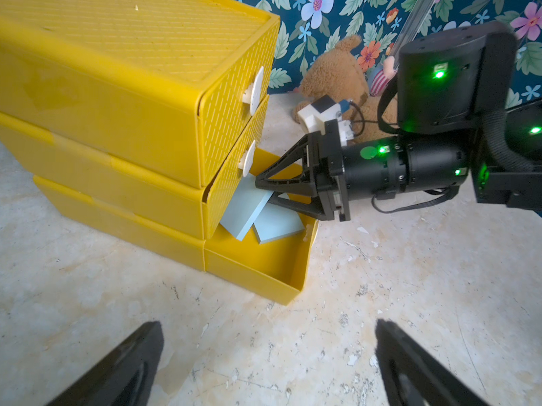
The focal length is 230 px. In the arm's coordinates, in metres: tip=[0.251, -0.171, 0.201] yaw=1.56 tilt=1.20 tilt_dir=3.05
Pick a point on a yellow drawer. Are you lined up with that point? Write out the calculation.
Yellow drawer: pixel (132, 79)
Spot straight below the gripper: (237, 383)
Error right in the image ≈ -0.088 m
Error up in the image ≈ 0.113 m
Image right, in the arm's axes = (cos(yaw), sin(yaw)) = (cos(1.56), sin(1.56)) = (0.011, 1.000)
Image up, in the arm's axes = (-sin(yaw), cos(yaw)) = (-1.000, 0.011)
Move = error right * image right + error up * image up = -0.088 * (0.011, 1.000) + 0.113 * (-1.000, 0.011) = (-0.114, -0.087) m
New position = tip + move = (0.251, -0.171) + (-0.114, -0.087) = (0.137, -0.258) m
Distance to move = sqrt((-0.114)^2 + (-0.087)^2) = 0.143 m
Lined up (within 0.02 m)? 0.143 >= 0.02, so no
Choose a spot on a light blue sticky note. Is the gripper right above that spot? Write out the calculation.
Light blue sticky note: pixel (248, 202)
Spot straight below the gripper: (237, 383)
Error right in the image ≈ -0.009 m, after correcting for the viewing angle (in raw pixels, the point is right of the landing spot)
Error up in the image ≈ 0.171 m
Image right, in the arm's axes = (cos(yaw), sin(yaw)) = (cos(1.56), sin(1.56)) = (0.011, 1.000)
Image up, in the arm's axes = (-sin(yaw), cos(yaw)) = (-1.000, 0.011)
Move = error right * image right + error up * image up = -0.009 * (0.011, 1.000) + 0.171 * (-1.000, 0.011) = (-0.171, -0.007) m
New position = tip + move = (0.251, -0.171) + (-0.171, -0.007) = (0.080, -0.178) m
Distance to move = sqrt((-0.171)^2 + (-0.007)^2) = 0.171 m
Lined up (within 0.02 m)? 0.171 >= 0.02, so no
